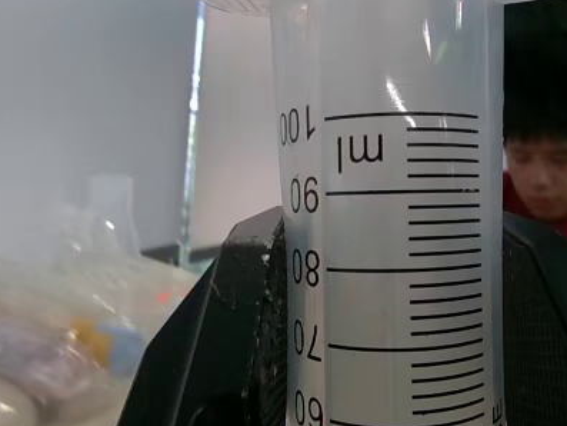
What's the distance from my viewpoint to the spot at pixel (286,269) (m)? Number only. 0.090
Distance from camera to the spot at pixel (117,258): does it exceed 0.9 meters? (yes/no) No
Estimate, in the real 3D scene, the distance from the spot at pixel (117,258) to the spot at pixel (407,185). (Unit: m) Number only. 0.484
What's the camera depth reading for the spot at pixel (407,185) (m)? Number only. 0.077
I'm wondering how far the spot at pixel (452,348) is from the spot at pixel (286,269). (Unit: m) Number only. 0.028
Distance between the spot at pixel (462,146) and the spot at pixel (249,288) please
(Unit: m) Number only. 0.036
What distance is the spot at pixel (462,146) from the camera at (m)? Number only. 0.078
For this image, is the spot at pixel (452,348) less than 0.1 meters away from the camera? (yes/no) Yes
